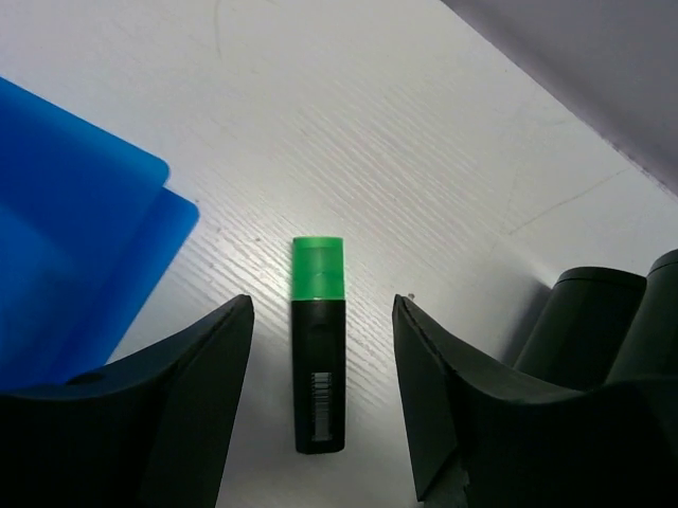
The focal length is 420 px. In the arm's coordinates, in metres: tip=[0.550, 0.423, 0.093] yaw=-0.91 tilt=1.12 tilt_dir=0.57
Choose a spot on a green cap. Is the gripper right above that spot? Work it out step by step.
Green cap: pixel (316, 254)
Spot straight below the gripper: (306, 318)
Error right in the image ≈ 0.004 m
Error up in the image ≈ 0.031 m
Image right, in the arm's axes = (cos(yaw), sin(yaw)) = (cos(-0.91), sin(-0.91)) = (0.614, -0.790)
Image up, in the arm's axes = (-sin(yaw), cos(yaw)) = (0.790, 0.614)
Move = error right × image right + error up × image up = 0.004 × (0.614, -0.790) + 0.031 × (0.790, 0.614) = (0.027, 0.016) m
Target = tip + move = (0.550, 0.423) + (0.027, 0.016) = (0.577, 0.439) m
Length of the move = √(0.027² + 0.016²) = 0.031 m
Lined up (within 0.02 m)? 0.031 ≥ 0.02, so no
